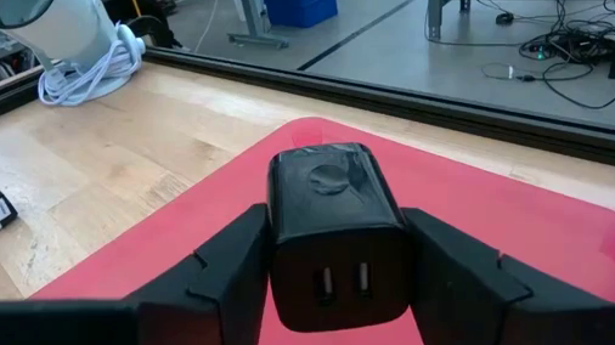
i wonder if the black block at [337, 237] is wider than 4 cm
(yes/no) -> No.
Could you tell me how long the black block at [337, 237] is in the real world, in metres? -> 0.048 m.
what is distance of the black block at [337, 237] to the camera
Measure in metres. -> 0.084 m.
